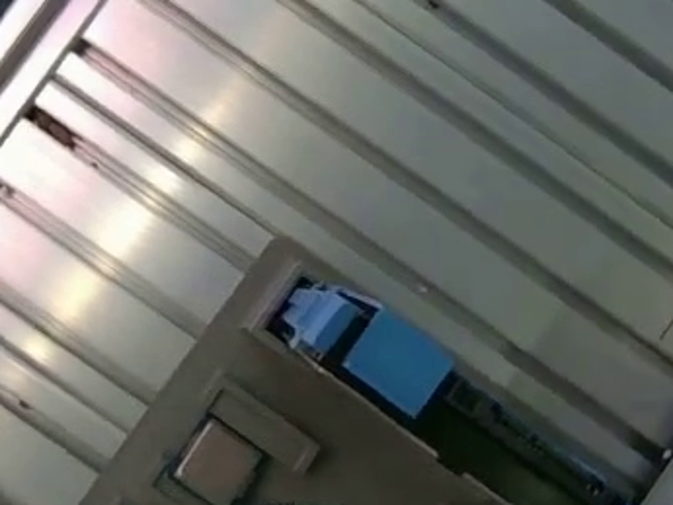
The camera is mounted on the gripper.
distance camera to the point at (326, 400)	0.371 m.
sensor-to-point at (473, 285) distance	0.393 m.
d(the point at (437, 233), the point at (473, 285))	0.031 m.
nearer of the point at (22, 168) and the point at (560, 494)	The point at (560, 494).
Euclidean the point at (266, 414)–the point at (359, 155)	0.135 m.
